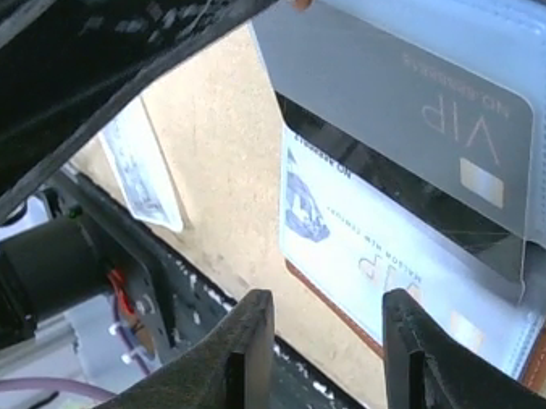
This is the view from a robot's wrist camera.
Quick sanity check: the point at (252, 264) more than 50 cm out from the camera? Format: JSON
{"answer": false}
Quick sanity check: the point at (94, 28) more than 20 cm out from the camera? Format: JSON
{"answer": false}
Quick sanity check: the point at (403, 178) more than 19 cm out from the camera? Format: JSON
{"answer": false}
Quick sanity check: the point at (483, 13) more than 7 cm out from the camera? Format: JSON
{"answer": true}
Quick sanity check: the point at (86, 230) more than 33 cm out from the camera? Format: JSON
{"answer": true}
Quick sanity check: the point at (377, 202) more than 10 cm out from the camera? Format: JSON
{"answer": true}
